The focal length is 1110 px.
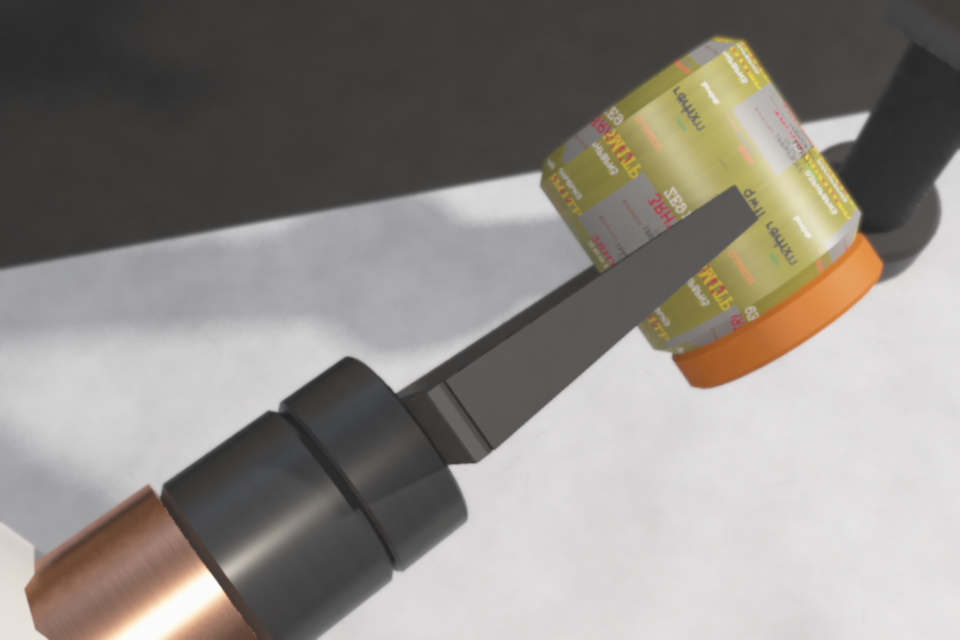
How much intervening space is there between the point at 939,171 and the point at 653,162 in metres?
0.27

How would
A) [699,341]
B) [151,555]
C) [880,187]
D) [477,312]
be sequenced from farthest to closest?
[477,312], [880,187], [699,341], [151,555]

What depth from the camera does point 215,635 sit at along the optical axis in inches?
11.46

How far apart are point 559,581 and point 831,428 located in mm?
169

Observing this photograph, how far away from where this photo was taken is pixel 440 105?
1603mm

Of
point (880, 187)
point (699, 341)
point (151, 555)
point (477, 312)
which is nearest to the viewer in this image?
point (151, 555)

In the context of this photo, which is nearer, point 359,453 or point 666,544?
point 359,453

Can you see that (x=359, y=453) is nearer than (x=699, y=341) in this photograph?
Yes

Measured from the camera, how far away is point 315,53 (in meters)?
1.64

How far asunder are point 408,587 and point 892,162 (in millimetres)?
320

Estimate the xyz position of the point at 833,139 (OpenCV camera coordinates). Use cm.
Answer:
(21.2, -10.8, 66.8)

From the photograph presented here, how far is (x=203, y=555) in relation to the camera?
0.30 m

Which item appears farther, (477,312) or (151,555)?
(477,312)

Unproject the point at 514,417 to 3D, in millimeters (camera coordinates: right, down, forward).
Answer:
(9, 26, 293)

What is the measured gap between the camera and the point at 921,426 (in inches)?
23.48

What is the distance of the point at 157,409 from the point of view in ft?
1.98

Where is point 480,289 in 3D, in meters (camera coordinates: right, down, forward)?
(0.000, -0.017, 0.630)

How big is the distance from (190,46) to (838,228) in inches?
57.32

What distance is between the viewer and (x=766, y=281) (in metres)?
0.34

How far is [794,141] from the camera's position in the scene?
353 mm

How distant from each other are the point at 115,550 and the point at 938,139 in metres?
0.41

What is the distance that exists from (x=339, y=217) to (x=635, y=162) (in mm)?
332

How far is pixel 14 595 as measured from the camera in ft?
0.96
